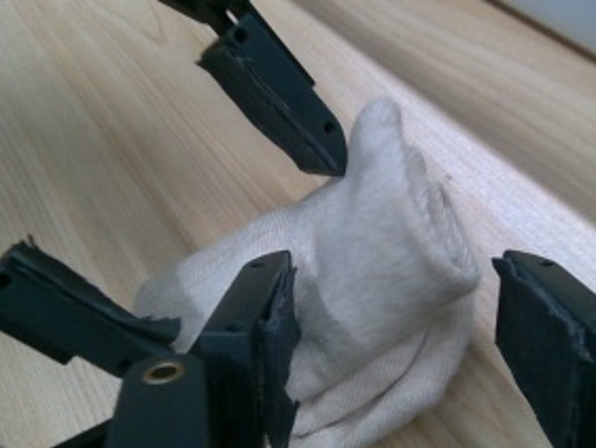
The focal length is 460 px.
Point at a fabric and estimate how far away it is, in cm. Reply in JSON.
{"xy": [412, 272], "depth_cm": 7.8}
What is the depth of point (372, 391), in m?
0.089
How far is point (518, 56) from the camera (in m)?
0.154
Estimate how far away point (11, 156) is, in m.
0.184
